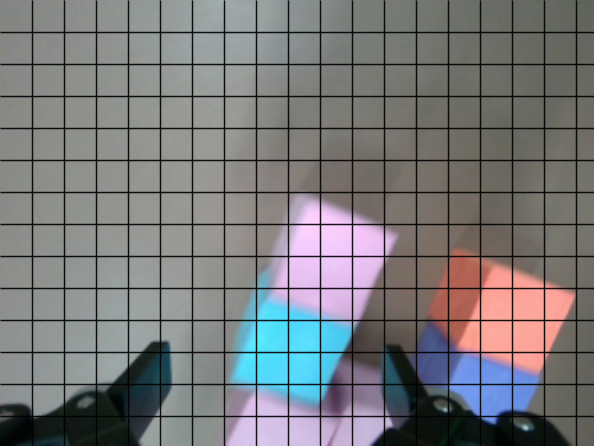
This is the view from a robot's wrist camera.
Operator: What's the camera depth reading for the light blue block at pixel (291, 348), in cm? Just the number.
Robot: 22.3
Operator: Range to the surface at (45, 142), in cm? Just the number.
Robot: 23.8
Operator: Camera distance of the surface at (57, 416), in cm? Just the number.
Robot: 10.3
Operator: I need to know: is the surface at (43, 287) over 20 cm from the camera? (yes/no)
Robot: Yes.
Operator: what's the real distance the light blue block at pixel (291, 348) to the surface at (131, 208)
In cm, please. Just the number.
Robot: 14.7
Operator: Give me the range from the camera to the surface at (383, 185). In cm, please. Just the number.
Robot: 27.0
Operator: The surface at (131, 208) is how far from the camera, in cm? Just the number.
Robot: 25.2
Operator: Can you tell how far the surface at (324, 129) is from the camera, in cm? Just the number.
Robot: 25.8
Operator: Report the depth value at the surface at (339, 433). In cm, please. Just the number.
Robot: 23.4
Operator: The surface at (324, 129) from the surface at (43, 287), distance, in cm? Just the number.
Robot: 23.1
